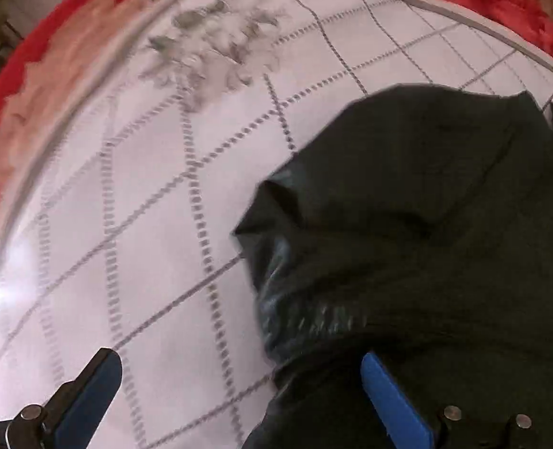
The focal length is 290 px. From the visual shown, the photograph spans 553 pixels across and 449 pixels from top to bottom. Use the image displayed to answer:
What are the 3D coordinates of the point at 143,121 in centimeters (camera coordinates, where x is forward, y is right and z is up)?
(23.8, -11.7, 9.9)

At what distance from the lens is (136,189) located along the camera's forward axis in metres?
0.21

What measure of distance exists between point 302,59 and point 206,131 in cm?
10.9

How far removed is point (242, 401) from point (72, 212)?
0.700 ft

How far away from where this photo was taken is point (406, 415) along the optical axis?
67 mm

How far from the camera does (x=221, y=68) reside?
247mm

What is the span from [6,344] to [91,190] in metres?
0.18

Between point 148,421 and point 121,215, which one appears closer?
point 148,421

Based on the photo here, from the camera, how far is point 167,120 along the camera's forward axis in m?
0.23

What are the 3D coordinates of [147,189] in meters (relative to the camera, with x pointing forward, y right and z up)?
(0.208, -0.097, 0.029)

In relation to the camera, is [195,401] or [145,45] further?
[145,45]

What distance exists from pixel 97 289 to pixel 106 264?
0.02m

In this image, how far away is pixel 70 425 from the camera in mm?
51

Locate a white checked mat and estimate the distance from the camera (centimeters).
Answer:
(123, 238), 19.6 centimeters

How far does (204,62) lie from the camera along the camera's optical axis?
10.07 inches

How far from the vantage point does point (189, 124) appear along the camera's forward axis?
225 mm

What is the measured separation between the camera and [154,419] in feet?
0.45

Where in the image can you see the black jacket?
(452,238)

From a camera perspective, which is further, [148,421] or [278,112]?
[278,112]
